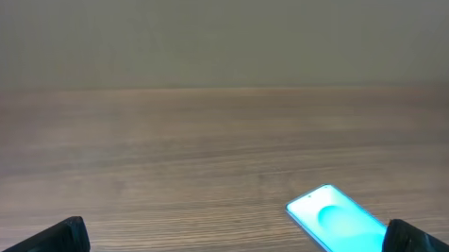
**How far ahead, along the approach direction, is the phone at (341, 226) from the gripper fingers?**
Around 15.9 cm

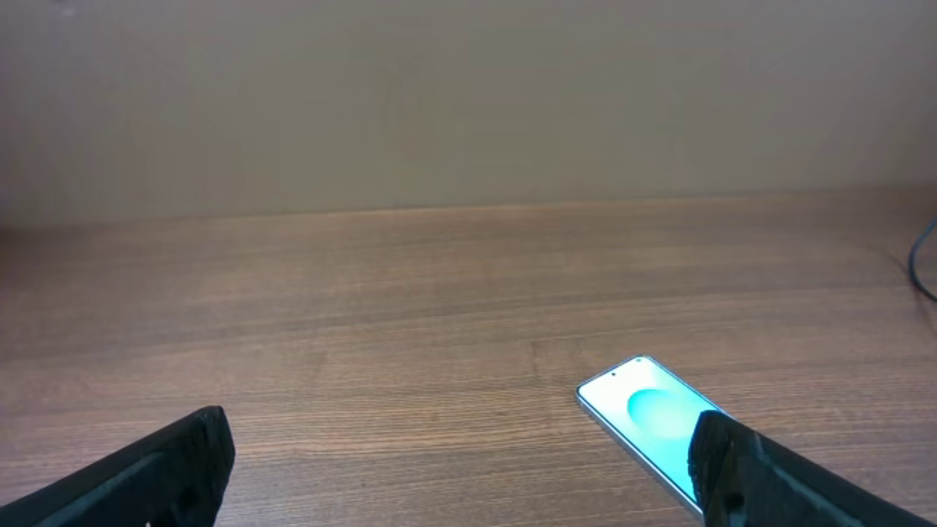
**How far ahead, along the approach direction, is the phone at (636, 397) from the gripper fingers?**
Around 17.5 cm

